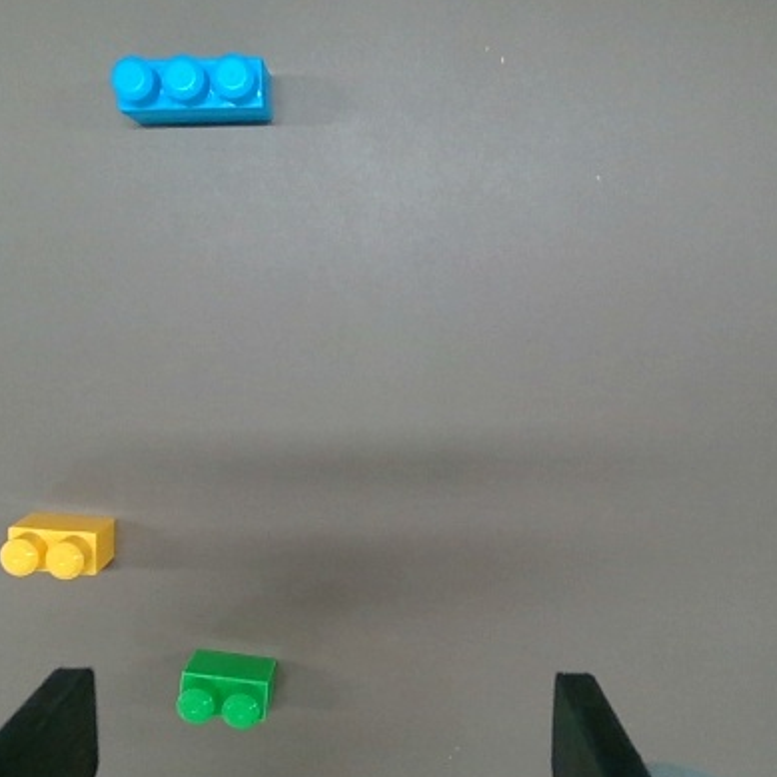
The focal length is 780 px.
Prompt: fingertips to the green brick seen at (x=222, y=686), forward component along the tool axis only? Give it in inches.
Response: The green brick seen at (x=222, y=686): 14.5 in.

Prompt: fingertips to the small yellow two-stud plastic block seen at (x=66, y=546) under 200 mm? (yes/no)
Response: no

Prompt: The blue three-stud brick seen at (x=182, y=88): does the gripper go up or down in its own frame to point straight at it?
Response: For pointing at the blue three-stud brick seen at (x=182, y=88), the required vertical shift in the gripper's frame is up.

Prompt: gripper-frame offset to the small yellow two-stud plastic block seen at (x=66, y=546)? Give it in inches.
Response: The fingertips will meet the small yellow two-stud plastic block seen at (x=66, y=546) after a gripper-frame move of 8.0 in left, 2.8 in down and 14.1 in forward.

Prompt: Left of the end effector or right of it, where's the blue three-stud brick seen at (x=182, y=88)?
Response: It's left for the blue three-stud brick seen at (x=182, y=88).

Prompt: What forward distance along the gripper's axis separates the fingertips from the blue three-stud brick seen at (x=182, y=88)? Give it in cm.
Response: Looks like 34.2 cm.

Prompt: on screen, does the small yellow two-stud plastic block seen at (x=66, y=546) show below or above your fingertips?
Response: In the image, the small yellow two-stud plastic block seen at (x=66, y=546) is above the fingertips.

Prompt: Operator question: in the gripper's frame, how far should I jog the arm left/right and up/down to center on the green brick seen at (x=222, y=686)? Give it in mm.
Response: In gripper coordinates, pointing the fingers straight at the green brick seen at (x=222, y=686) calls for a shift of 100 mm left and 176 mm down.

